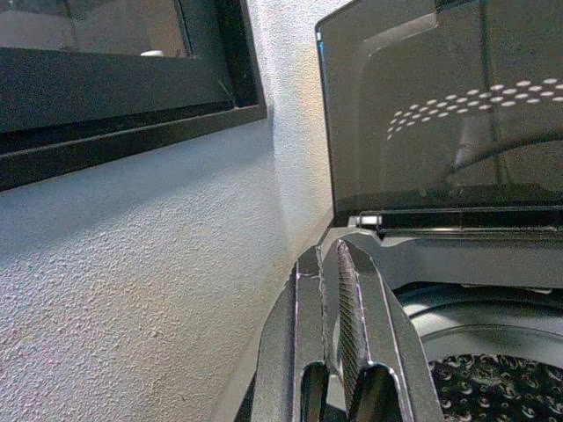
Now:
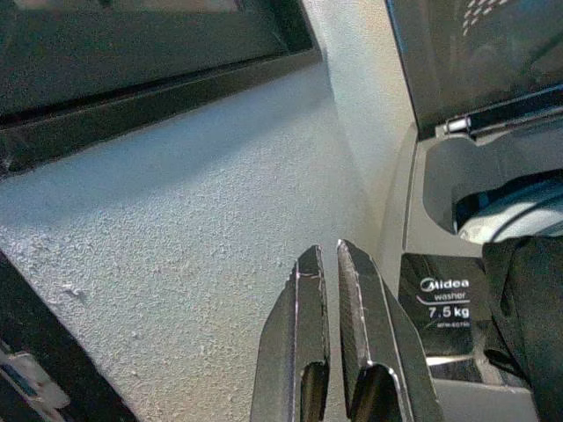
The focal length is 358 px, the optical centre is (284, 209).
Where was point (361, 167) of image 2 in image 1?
[290, 225]
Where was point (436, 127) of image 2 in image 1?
[350, 217]
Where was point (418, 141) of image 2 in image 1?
[331, 226]
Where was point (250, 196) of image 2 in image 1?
[137, 259]
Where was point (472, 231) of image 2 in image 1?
hidden
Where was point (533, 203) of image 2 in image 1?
[426, 306]
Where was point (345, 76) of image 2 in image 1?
[287, 135]
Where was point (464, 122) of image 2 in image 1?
[375, 219]
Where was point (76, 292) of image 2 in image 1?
out of view
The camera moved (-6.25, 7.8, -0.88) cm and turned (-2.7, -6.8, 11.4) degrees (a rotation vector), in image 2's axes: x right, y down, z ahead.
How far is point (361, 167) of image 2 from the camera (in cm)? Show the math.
Same point in image 1: (290, 225)
Lens distortion: small
With the camera's turn undone = (290, 225) rotated by (2.7, 6.8, -11.4) degrees = (334, 203)
Parallax in y = 203 - 167 = 36 px
Pixels from centre = 203 - 209 = -6 px
Depth = (focal length * move down - pixels from centre * move ahead) / parallax = (358 * 7.8 - (-6) * (-0.88)) / 36 = (2792.4 - 5.28) / 36 = 2787.12 / 36 = 77.4 cm
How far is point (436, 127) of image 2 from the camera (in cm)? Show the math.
Same point in image 1: (350, 217)
Lens distortion: small
With the camera's turn undone = (350, 217) rotated by (2.7, 6.8, -11.4) degrees = (394, 182)
Parallax in y = 182 - 127 = 55 px
Pixels from centre = 182 - 209 = -27 px
Depth = (focal length * move down - pixels from centre * move ahead) / parallax = (358 * 7.8 - (-27) * (-0.88)) / 55 = (2792.4 - 23.76) / 55 = 2768.64 / 55 = 50.3 cm
